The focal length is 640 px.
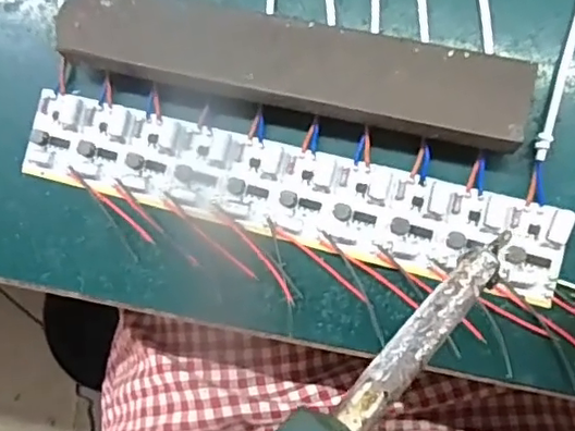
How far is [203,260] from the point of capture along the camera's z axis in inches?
11.34

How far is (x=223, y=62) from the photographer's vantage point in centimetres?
26.7

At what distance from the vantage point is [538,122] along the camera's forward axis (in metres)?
0.271

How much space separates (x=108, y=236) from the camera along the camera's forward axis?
29.4 centimetres

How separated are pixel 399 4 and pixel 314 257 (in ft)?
0.381

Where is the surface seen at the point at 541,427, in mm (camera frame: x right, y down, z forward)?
(142, 119, 366)

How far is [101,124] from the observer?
0.966 ft

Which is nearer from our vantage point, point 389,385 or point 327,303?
point 389,385

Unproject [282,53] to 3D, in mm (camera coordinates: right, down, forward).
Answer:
(-2, -67, 266)

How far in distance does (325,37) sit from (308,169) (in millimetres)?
56

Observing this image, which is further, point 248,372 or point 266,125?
point 248,372

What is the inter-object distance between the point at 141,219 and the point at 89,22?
8.9cm

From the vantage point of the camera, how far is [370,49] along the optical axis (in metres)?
0.263

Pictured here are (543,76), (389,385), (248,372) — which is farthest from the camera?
(248,372)

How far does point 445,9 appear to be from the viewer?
0.279 metres

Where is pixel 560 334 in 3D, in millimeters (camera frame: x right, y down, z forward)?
(109, 48, 262)

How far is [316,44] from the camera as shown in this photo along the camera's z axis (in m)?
0.266

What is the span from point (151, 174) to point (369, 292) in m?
0.111

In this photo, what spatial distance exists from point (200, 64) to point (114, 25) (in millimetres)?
44

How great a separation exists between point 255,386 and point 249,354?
1.8cm

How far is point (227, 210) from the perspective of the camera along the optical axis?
0.934 feet

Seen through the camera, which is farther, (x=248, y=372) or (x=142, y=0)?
(x=248, y=372)

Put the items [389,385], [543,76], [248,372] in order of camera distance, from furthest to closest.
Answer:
[248,372], [543,76], [389,385]
